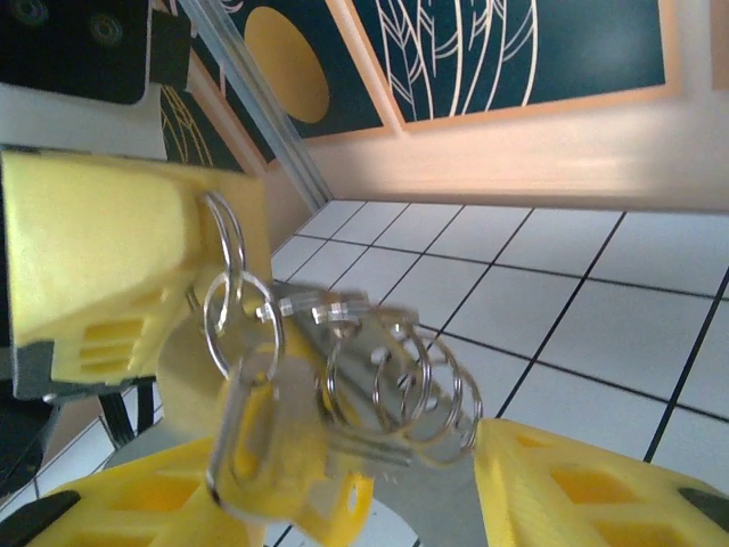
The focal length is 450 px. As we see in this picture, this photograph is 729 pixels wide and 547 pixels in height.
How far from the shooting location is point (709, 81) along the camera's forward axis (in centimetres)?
35.5

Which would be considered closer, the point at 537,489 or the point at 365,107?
the point at 537,489

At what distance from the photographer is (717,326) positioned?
0.319m

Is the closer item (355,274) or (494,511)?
(494,511)

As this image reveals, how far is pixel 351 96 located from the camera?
2.089ft

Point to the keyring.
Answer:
(223,244)

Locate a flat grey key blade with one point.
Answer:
(370,449)

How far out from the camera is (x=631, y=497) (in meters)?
0.064

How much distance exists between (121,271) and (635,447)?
0.320m

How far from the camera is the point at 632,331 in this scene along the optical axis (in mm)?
348

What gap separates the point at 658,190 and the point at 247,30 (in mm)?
602

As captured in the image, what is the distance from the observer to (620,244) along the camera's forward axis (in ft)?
1.374

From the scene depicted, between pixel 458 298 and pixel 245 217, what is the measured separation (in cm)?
40.2

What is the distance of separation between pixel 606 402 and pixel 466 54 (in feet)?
1.209

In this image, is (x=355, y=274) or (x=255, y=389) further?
(x=355, y=274)

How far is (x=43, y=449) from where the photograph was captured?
20.5 cm

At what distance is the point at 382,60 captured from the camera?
55.7 centimetres

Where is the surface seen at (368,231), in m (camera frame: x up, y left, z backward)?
(0.069, -0.006, -0.669)

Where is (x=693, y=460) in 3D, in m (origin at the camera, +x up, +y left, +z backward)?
(-0.109, -0.196, -0.266)
